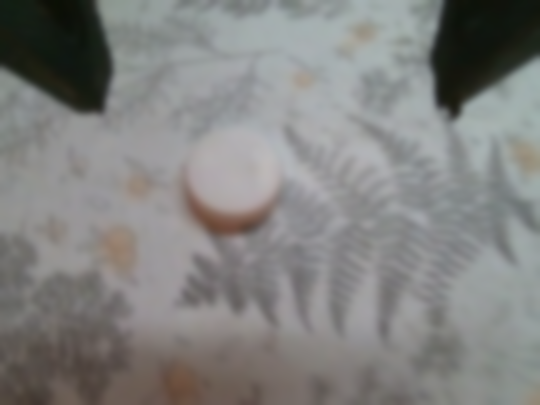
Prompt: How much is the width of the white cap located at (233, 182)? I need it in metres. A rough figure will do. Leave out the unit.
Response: 0.04

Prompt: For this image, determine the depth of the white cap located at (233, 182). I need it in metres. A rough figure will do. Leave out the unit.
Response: 0.18

